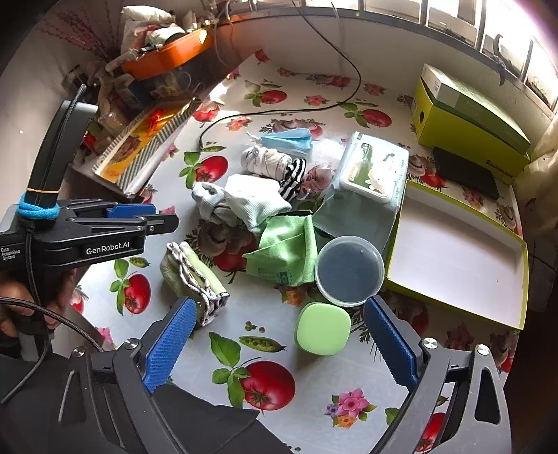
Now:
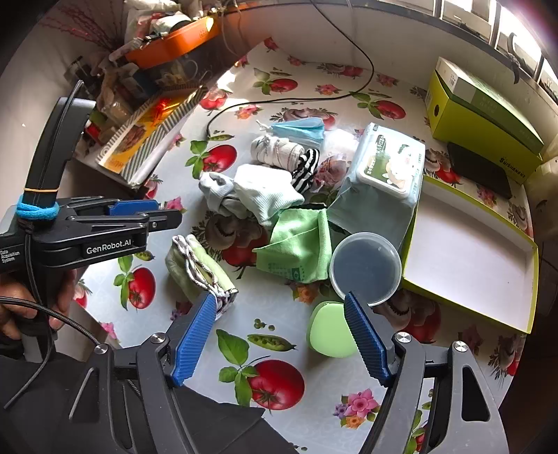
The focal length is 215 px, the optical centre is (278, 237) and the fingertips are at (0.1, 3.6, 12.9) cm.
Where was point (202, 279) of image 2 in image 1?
[195, 283]
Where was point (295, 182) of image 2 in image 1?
[282, 190]
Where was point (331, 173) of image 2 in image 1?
[317, 181]
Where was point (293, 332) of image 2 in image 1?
[283, 333]
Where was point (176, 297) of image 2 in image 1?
[170, 301]
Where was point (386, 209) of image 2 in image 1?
[369, 214]
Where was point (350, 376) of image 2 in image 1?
[339, 376]
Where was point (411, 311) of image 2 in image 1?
[398, 312]
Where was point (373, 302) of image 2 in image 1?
[356, 302]
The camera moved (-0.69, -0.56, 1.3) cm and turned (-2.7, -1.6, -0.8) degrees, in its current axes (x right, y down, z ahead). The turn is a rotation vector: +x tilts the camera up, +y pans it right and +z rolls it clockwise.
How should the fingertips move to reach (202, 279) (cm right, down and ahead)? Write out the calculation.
Match in image 1: (195, 283)
Lens distortion: small
Without the rotation = (195, 283) rotated by (2.7, 1.6, 0.8) degrees = (202, 271)
Disparity in y = 271 - 279 = -8 px, too small to triangulate
Depth ~ 22.5 cm
Right of the camera ~ -8.5 cm
Down from the camera ~ 4.7 cm
Offset = (right, down, depth) - fingertips = (-8.5, 4.7, 22.5) - (0.1, 3.6, 12.9) = (-8.6, 1.1, 9.6) cm
Is that point where the fingertips would close? no
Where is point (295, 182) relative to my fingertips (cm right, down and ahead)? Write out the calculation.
Match in image 1: (282, 190)
Lens distortion: small
Without the rotation = (282, 190) rotated by (2.7, 1.6, 0.8) degrees = (289, 179)
Disparity in x = 289 - 295 = -6 px, too small to triangulate
Depth ~ 26.4 cm
Right of the camera ~ 2.1 cm
Down from the camera ~ -7.0 cm
Offset = (right, down, depth) - fingertips = (2.1, -7.0, 26.4) - (0.1, 3.6, 12.9) = (2.0, -10.6, 13.5) cm
Is that point where the fingertips would close? no
